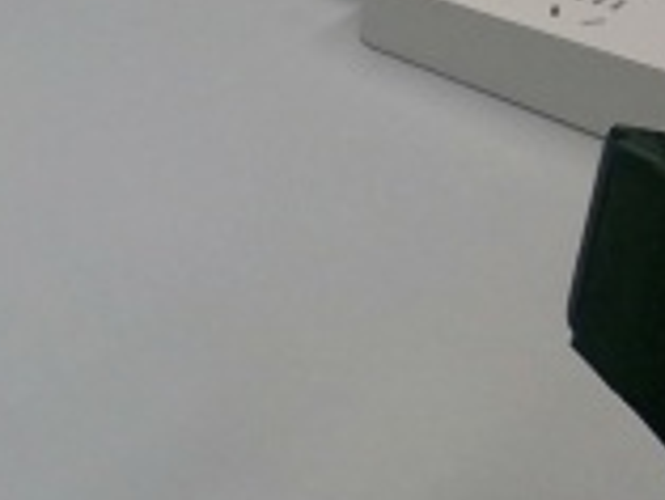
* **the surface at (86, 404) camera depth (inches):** 9.6
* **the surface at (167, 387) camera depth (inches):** 9.7
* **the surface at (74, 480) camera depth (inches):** 8.8
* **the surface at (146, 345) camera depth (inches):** 10.2
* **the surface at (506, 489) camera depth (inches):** 8.8
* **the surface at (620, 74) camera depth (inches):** 12.1
